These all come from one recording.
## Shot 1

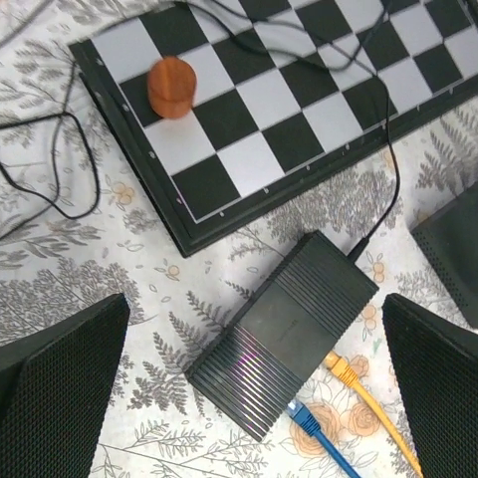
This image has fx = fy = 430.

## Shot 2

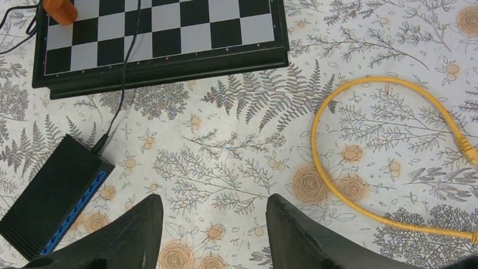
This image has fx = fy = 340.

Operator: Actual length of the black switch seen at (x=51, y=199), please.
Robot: 5.4 inches.
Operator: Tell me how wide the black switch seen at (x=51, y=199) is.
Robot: 2.7 inches.
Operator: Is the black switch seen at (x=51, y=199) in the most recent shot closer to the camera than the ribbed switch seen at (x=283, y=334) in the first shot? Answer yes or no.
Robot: No.
